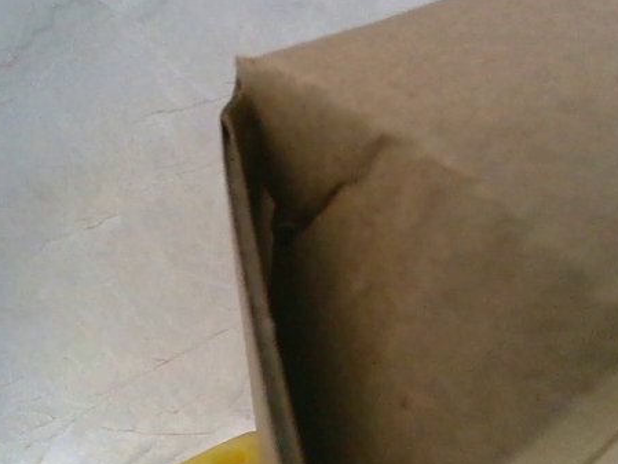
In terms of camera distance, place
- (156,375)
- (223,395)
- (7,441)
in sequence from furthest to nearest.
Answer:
1. (223,395)
2. (156,375)
3. (7,441)

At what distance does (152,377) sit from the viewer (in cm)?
27.7

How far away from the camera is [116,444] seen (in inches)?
10.61

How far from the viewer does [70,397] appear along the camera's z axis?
0.842 feet

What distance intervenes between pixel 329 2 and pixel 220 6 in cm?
6.9

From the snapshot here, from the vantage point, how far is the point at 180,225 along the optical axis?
282 millimetres

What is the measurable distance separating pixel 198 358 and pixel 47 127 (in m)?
0.139

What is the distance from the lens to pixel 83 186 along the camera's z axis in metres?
0.256

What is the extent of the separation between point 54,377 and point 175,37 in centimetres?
17.9

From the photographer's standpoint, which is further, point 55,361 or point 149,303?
point 149,303

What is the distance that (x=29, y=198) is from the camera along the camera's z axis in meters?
0.244

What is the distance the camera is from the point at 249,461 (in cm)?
7.8

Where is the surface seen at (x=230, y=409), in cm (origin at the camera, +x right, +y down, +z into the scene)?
(-4.5, 10.2, 30.2)

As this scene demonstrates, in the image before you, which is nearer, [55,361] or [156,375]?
[55,361]

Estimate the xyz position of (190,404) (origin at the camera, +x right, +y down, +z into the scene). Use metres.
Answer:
(-0.065, 0.095, 0.289)

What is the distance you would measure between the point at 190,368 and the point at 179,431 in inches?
1.40

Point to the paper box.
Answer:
[501,236]

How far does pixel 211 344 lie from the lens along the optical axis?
294 millimetres
